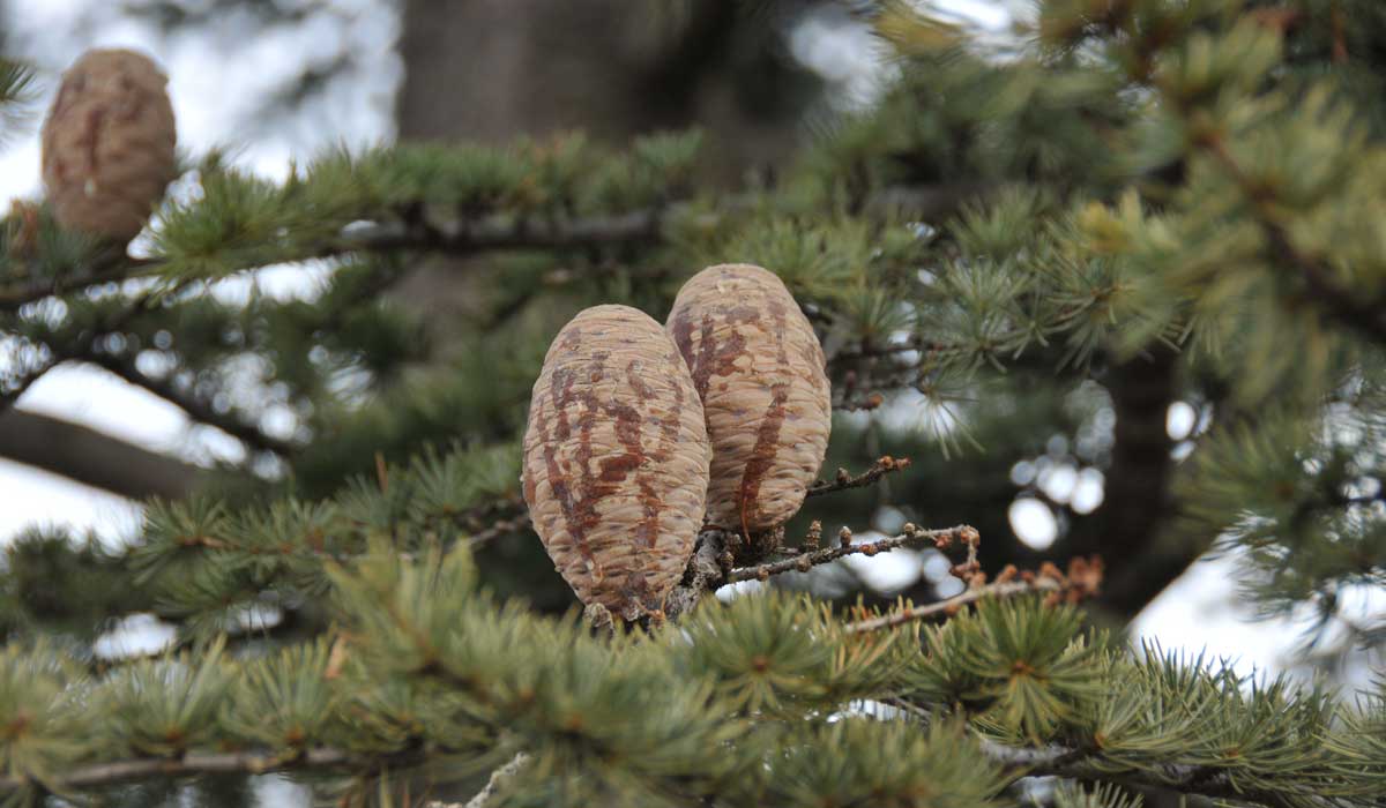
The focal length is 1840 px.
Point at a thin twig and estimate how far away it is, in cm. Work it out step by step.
Position in the image: (1003, 586)
Endpoints: (847, 626), (1100, 570)
Size in the image = sqrt((1100 - 847)**2 + (626 - 570)**2) = 259 px
Real size ~ 7.5 cm
Distance from the camera = focal length * real size / size in the image = 1840 * 7.5 / 259 = 53.3 cm
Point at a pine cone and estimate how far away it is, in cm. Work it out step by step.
Position in the image: (616, 459)
Endpoints: (608, 306), (624, 616)
Size in the image = sqrt((624 - 608)**2 + (616 - 306)**2) = 310 px
Real size ~ 9.0 cm
Distance from the camera = focal length * real size / size in the image = 1840 * 9.0 / 310 = 53.4 cm
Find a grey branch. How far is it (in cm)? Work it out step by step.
Position in the image: (851, 550)
Endpoints: (727, 577), (976, 530)
Size in the image = sqrt((976 - 727)**2 + (577 - 530)**2) = 253 px
Real size ~ 7.4 cm
Distance from the camera = focal length * real size / size in the image = 1840 * 7.4 / 253 = 53.8 cm
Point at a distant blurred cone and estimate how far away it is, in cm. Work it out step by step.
Position in the image: (110, 144)
Endpoints: (98, 236), (119, 50)
Size in the image = sqrt((119 - 98)**2 + (236 - 50)**2) = 187 px
Real size ~ 8.0 cm
Distance from the camera = focal length * real size / size in the image = 1840 * 8.0 / 187 = 78.7 cm
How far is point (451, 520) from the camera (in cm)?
72.0
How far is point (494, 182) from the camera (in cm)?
91.9
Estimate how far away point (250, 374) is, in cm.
107.7
